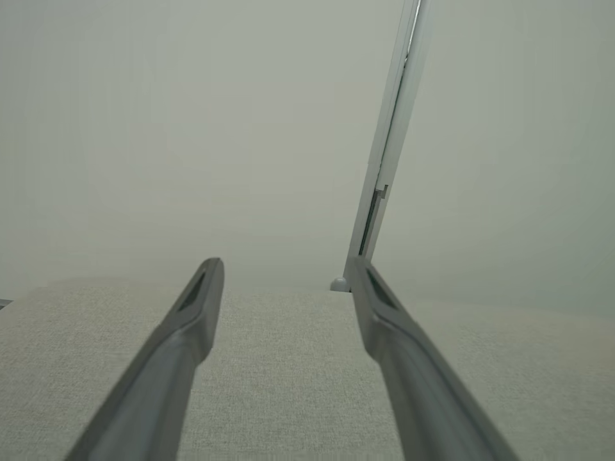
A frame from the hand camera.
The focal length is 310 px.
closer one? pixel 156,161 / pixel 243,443 pixel 243,443
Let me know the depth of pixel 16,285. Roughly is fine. 0.79 meters
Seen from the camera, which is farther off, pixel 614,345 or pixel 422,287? pixel 422,287
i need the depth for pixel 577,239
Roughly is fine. 0.89 meters
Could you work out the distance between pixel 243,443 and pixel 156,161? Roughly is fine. 0.66 meters
